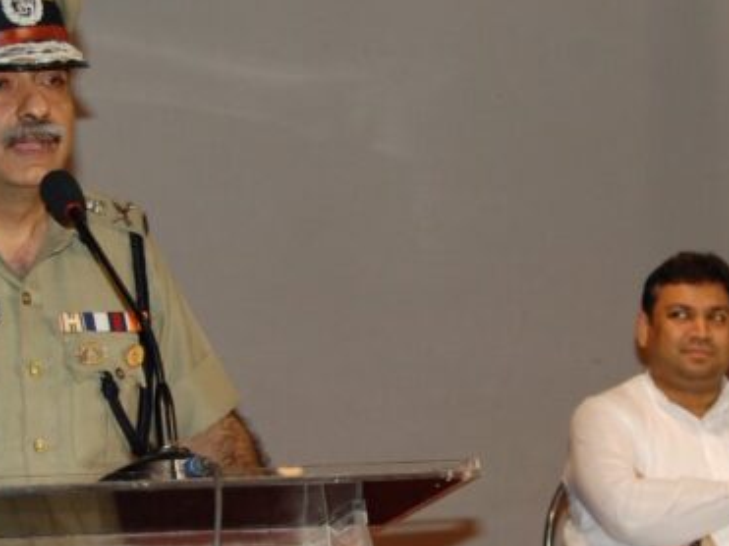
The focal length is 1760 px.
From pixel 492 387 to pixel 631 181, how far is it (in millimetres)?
932

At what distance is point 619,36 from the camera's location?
6509 millimetres

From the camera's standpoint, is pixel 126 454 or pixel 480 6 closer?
pixel 126 454

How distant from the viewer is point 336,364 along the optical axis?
6.20 metres

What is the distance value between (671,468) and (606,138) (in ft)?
7.11

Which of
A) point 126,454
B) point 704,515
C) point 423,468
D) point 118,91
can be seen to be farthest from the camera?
point 118,91

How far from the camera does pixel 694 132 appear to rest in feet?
21.5

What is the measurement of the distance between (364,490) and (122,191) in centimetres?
398

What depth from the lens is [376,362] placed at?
623 centimetres

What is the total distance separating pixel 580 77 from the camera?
6.46m

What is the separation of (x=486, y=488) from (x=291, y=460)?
2.36ft

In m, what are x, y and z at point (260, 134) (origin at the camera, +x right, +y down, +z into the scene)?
(-0.36, -0.48, 6.16)

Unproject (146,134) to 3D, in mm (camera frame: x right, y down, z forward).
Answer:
(-751, -477, 6074)

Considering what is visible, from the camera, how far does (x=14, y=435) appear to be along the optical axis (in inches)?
108

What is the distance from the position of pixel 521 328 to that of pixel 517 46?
1029 millimetres

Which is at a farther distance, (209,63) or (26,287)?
(209,63)

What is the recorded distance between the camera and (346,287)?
6.22 m

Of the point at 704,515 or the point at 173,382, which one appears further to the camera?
the point at 704,515

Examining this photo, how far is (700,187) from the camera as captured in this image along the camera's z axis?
6.56m

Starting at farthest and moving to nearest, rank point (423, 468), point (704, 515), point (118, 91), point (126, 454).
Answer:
1. point (118, 91)
2. point (704, 515)
3. point (126, 454)
4. point (423, 468)

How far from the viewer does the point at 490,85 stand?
6.37 m

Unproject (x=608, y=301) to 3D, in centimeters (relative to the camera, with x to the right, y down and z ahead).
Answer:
(89, 10, 644)

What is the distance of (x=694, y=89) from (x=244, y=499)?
4.78 m
